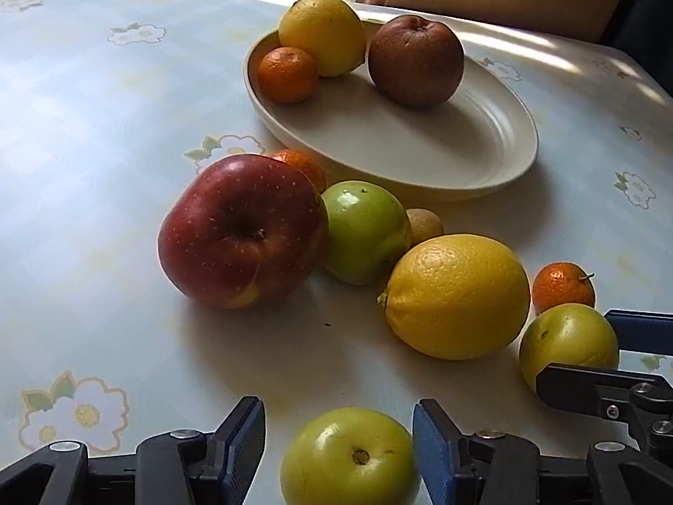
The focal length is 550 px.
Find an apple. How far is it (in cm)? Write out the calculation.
Location: (245, 232)
Edges: (185, 294), (304, 175)
Size in the image = √((304 - 185)² + (294 - 175)²) = 168 px
Real size ≈ 6.5 cm
Depth = focal length · real size / size in the image = 550 · 6.5 / 168 = 21.3 cm
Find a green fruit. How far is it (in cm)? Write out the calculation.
Location: (368, 219)
Edges: (365, 182), (369, 284)
Size in the image = √((369 - 365)² + (284 - 182)²) = 102 px
Real size ≈ 4.6 cm
Depth = focal length · real size / size in the image = 550 · 4.6 / 102 = 24.8 cm
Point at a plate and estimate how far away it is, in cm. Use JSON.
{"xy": [457, 149], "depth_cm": 34.8}
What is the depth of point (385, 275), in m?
0.248
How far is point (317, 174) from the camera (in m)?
0.260
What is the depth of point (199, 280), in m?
0.201
